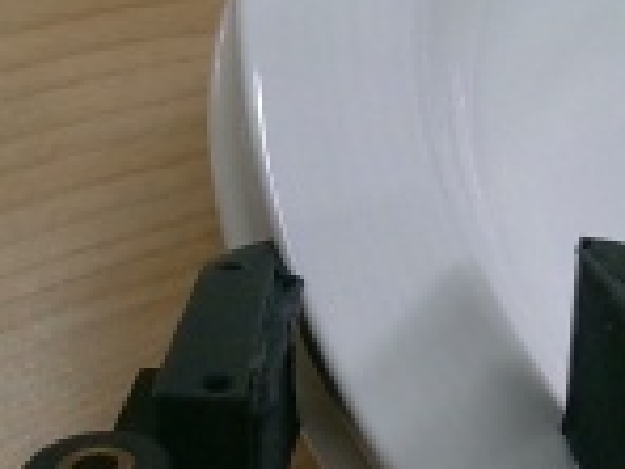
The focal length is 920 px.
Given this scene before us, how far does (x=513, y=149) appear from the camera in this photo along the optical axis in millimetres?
167

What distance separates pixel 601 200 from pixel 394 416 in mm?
96

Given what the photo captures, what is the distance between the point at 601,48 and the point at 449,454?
0.12m

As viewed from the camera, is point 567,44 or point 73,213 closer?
point 73,213

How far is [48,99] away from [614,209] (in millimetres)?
107

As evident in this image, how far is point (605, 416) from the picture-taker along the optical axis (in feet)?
0.28

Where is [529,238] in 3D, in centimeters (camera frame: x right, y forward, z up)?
(3.9, 16.0, -0.1)

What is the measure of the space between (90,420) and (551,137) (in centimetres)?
9.7

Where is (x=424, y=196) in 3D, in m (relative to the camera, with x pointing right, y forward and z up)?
(0.013, 0.107, 0.004)

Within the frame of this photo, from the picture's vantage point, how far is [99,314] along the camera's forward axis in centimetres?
15.1

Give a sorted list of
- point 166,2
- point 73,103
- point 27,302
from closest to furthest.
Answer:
point 27,302 < point 73,103 < point 166,2

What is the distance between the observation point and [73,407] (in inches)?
5.52

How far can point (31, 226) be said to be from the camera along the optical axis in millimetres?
155

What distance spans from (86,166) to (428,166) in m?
0.08

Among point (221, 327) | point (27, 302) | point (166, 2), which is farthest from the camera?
point (166, 2)

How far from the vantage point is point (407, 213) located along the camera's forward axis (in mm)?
104

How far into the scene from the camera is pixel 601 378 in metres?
0.09

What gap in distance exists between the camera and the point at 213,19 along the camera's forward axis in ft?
0.66

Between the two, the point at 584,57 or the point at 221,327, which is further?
the point at 584,57

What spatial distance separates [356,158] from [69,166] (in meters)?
0.08

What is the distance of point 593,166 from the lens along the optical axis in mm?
174

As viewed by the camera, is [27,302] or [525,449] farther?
[27,302]

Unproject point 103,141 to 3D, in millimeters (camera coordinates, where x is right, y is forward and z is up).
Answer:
(-38, 171, 17)
